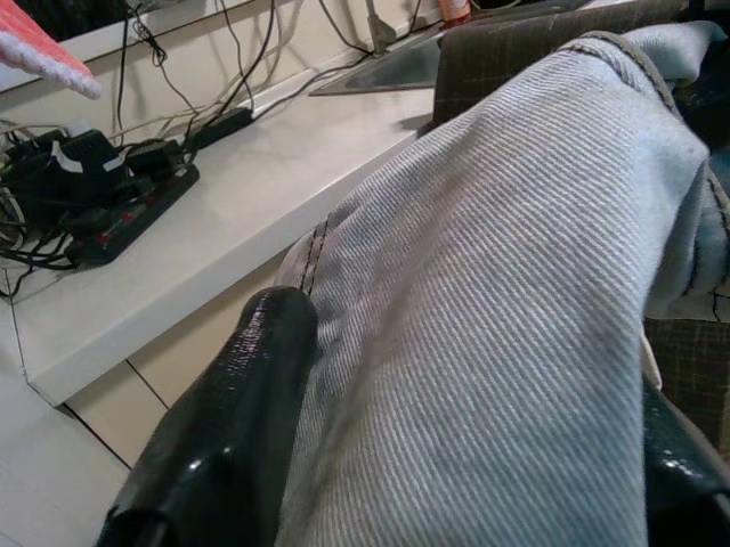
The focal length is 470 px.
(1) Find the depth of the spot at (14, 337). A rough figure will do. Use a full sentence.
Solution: By my estimate, the spot at (14, 337) is 422mm from the camera.
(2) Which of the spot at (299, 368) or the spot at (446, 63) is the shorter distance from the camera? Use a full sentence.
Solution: Looking at the spot at (299, 368) and the spot at (446, 63), what sits nearer the lens is the spot at (299, 368).
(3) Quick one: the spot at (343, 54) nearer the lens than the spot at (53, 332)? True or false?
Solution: False
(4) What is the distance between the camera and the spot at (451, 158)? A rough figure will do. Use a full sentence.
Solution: Relative to the camera, the spot at (451, 158) sits at a depth of 94mm.
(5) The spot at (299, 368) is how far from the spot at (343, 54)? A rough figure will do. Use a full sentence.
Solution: distance from the spot at (343, 54) to the spot at (299, 368) is roughly 1148mm
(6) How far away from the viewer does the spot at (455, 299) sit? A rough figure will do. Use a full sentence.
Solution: From the lens, the spot at (455, 299) is about 66mm away.
